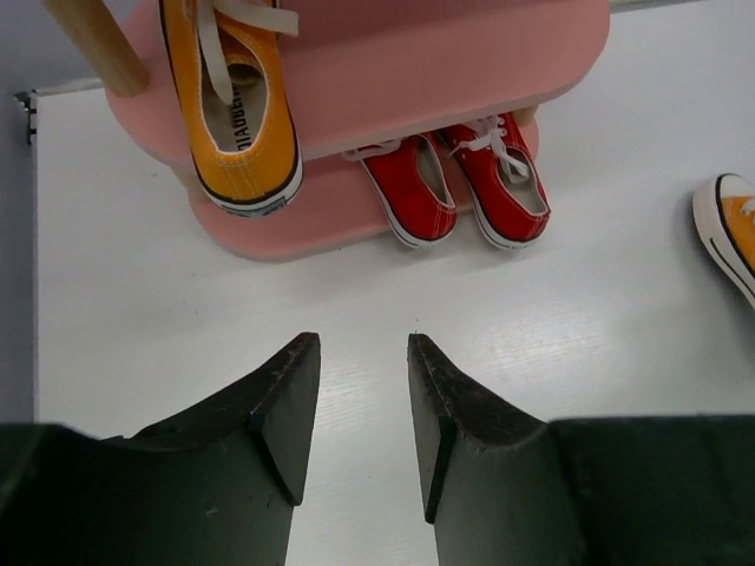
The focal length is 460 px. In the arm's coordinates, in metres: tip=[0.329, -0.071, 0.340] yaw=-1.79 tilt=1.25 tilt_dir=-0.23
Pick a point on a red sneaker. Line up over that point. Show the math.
Red sneaker: pixel (405, 168)
Spot straight below the gripper: (367, 422)
Error right in the image ≈ 0.037 m
Error up in the image ≈ 0.234 m
Image right, in the arm's axes = (cos(yaw), sin(yaw)) = (cos(-1.79), sin(-1.79)) = (-0.217, -0.976)
Image up, in the arm's axes = (-sin(yaw), cos(yaw)) = (0.976, -0.217)
Move = error right · image right + error up · image up = 0.037 · (-0.217, -0.976) + 0.234 · (0.976, -0.217) = (0.220, -0.087) m
New position = tip + move = (0.329, -0.071) + (0.220, -0.087) = (0.549, -0.158) m
Distance to move = √(0.220² + (-0.087)²) = 0.237 m
Already lined up (within 0.02 m)? 0.237 ≥ 0.02, so no
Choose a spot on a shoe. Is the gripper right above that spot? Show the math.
Shoe: pixel (488, 146)
Spot straight below the gripper: (367, 422)
Error right in the image ≈ 0.118 m
Error up in the image ≈ 0.251 m
Image right, in the arm's axes = (cos(yaw), sin(yaw)) = (cos(-1.79), sin(-1.79)) = (-0.217, -0.976)
Image up, in the arm's axes = (-sin(yaw), cos(yaw)) = (0.976, -0.217)
Move = error right · image right + error up · image up = 0.118 · (-0.217, -0.976) + 0.251 · (0.976, -0.217) = (0.219, -0.170) m
New position = tip + move = (0.329, -0.071) + (0.219, -0.170) = (0.548, -0.241) m
Distance to move = √(0.219² + (-0.170)²) = 0.277 m
Lined up (within 0.02 m)? 0.277 ≥ 0.02, so no
